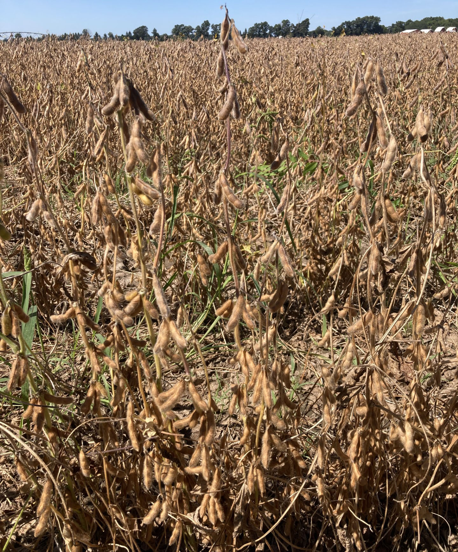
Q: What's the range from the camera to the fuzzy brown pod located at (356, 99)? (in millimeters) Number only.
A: 792
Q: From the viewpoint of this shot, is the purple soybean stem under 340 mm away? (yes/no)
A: no
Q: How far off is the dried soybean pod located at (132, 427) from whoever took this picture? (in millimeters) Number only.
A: 770
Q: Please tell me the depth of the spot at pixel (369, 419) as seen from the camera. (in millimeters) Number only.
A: 816
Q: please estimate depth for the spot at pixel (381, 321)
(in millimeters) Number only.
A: 833
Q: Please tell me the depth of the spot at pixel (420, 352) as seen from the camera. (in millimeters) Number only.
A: 841
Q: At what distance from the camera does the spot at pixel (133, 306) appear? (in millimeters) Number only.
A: 732
